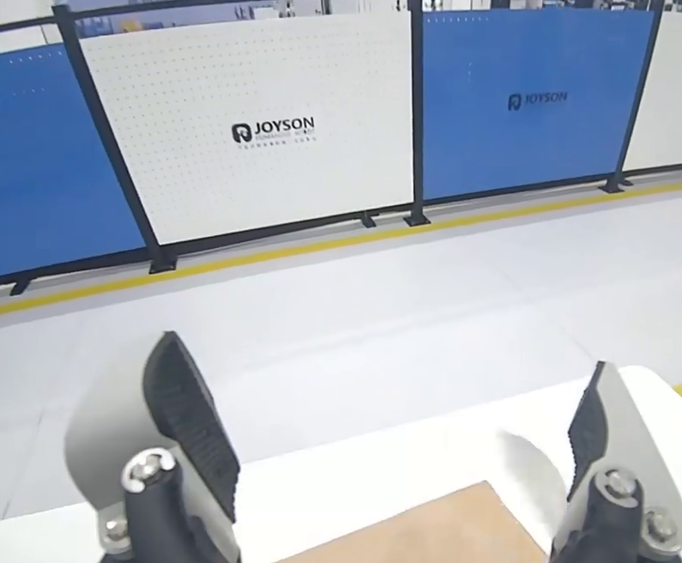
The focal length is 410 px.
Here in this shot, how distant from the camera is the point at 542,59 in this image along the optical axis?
2.26 metres

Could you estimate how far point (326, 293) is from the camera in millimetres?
2001

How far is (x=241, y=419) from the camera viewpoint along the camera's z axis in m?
1.39

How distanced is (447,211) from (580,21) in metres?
1.20

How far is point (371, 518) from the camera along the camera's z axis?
436 millimetres

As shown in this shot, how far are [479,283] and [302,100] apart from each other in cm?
124.3

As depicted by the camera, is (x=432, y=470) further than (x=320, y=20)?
No

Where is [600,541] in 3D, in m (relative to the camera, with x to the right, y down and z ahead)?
(0.045, 0.045, 0.060)

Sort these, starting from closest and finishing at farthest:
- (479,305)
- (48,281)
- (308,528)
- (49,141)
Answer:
(308,528), (479,305), (49,141), (48,281)

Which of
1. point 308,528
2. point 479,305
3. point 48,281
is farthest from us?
point 48,281

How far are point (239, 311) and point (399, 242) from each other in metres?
0.98

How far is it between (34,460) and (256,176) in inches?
62.45

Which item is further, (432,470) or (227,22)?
(227,22)

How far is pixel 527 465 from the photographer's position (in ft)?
1.51

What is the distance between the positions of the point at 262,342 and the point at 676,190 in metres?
2.92

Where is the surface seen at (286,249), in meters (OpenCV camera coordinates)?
(-0.306, -0.178, 2.432)

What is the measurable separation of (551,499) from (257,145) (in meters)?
2.14

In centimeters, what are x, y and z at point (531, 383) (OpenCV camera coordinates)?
(67.7, 35.6, 136.4)

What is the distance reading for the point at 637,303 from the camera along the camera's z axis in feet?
5.48

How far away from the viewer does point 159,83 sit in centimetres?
201.7

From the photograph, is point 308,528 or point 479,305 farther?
point 479,305

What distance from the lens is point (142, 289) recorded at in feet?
7.27

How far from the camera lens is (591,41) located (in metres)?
2.25
